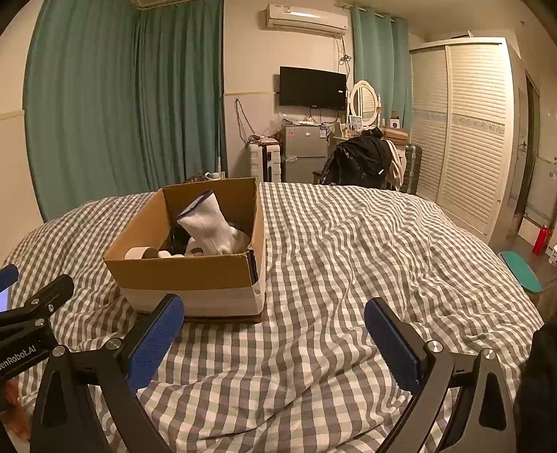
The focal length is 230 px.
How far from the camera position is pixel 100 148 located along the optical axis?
3.804 ft

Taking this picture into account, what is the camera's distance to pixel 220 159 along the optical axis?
2.247 metres

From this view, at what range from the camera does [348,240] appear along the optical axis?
0.410 metres

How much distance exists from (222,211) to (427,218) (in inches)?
19.49

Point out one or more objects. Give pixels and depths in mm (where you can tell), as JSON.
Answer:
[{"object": "black jacket", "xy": [359, 163], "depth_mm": 1292}, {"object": "small fridge", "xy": [305, 155], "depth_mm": 1984}, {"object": "white wardrobe", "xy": [469, 133]}, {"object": "sock", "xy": [211, 225], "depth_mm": 288}, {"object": "red extinguisher", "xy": [541, 240]}]

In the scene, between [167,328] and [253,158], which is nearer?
[167,328]

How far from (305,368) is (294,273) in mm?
165

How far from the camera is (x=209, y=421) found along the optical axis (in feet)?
0.435

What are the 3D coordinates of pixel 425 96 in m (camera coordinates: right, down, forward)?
(1.750, -1.554, 1.926)

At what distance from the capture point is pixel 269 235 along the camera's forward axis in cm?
42.7

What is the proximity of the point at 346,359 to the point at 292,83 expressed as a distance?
2349mm

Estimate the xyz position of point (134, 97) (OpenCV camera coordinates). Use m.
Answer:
(-1.455, -1.325, 1.678)

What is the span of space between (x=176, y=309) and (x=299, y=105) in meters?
2.368

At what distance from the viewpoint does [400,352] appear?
65mm

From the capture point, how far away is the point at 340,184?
1433 mm

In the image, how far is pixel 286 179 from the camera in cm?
203.1

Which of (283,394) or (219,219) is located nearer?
(283,394)

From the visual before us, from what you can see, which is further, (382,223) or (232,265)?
(382,223)
